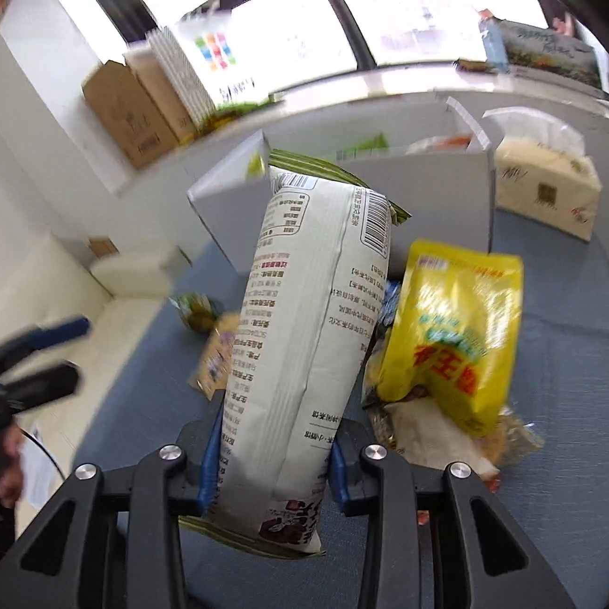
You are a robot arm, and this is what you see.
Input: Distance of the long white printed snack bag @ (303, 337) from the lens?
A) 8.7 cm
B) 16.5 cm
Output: A
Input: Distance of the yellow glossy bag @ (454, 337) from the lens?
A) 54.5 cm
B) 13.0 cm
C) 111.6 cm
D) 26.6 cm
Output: B
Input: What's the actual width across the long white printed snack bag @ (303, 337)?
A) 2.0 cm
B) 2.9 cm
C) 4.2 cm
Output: C
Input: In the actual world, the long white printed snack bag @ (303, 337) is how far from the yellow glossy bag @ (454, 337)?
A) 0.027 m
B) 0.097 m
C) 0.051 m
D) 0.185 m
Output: B
